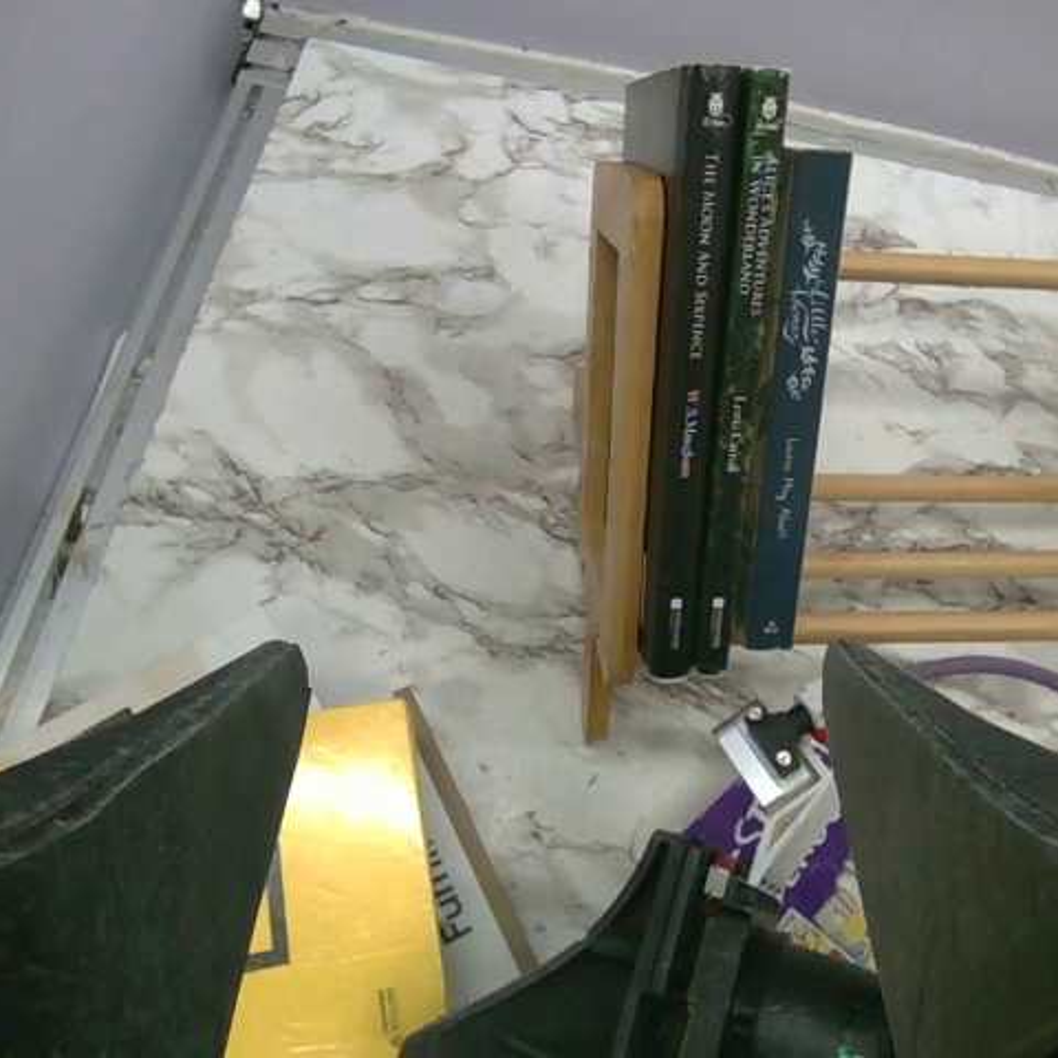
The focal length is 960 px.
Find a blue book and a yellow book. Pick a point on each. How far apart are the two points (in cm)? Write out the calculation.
Blue book: at (790, 384), depth ≈ 35.8 cm
Yellow book: at (342, 979), depth ≈ 35.2 cm
Difference in the image plane ≈ 27.7 cm
Depth difference = 35.8 − 35.2 = 0.6 cm
Straight-line distance = √(difference in the image plane² + depth difference²) = √(27.7² + 0.6²) = 27.7 cm
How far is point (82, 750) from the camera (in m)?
0.098
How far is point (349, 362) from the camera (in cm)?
56.0
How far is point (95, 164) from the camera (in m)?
0.533
